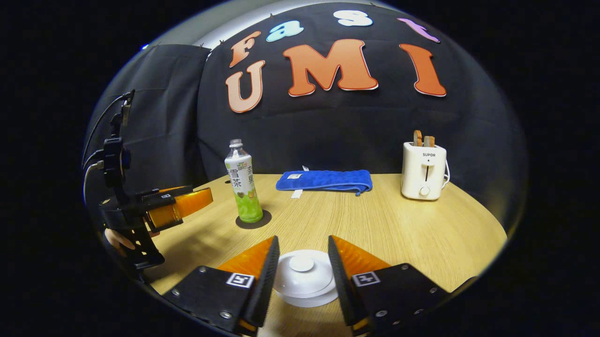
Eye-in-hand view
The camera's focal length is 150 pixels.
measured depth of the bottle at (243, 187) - 30 cm
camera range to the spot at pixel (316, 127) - 61 cm
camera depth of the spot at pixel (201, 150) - 88 cm
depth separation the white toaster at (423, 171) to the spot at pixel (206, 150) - 60 cm
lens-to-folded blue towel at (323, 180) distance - 53 cm
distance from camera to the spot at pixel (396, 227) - 24 cm
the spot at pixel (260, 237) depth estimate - 27 cm
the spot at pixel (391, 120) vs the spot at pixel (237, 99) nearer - The spot at pixel (391, 120)
